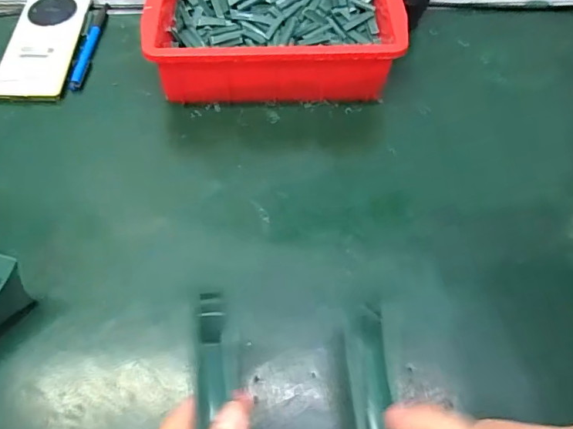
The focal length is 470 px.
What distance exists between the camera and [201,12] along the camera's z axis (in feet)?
1.67

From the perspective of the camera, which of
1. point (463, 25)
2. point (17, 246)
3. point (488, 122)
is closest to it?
point (17, 246)

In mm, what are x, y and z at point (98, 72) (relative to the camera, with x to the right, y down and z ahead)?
(-205, -155, 495)

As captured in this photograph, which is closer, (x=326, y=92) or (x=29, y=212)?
(x=29, y=212)

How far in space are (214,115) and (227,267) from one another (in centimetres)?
16.8

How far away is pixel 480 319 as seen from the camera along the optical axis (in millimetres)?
367

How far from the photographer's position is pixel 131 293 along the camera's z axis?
1.212 ft

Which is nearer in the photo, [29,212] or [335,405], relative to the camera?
[335,405]

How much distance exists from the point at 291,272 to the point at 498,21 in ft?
1.34

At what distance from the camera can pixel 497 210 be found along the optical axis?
41.6cm

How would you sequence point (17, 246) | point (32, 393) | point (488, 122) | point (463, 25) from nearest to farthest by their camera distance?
point (32, 393)
point (17, 246)
point (488, 122)
point (463, 25)

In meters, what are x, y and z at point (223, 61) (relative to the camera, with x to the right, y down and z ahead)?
(-0.058, -0.141, 0.422)

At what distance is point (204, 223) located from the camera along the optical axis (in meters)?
0.40

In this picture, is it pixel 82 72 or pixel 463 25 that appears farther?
pixel 463 25

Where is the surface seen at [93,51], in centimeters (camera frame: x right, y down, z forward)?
(-21.7, -18.4, 50.9)

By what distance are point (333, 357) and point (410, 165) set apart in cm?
19.2

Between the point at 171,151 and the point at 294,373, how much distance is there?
0.23m

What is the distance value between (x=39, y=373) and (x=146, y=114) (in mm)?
260

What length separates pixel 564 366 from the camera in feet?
1.16

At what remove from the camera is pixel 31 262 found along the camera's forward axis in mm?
380

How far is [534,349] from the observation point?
0.36 meters

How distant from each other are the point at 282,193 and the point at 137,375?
18.9cm

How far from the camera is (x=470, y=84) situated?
498 mm
